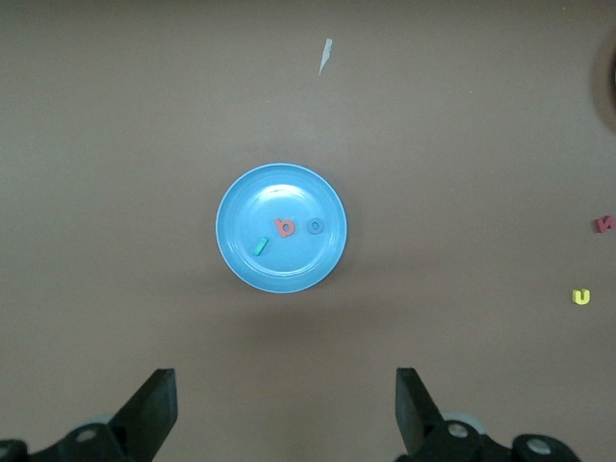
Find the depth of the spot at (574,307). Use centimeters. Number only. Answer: 61.2
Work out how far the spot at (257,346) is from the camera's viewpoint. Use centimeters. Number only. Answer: 61.0
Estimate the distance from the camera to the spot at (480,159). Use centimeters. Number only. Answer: 58.0
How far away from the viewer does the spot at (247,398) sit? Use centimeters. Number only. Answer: 62.0
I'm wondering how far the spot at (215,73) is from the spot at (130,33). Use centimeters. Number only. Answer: 13.7
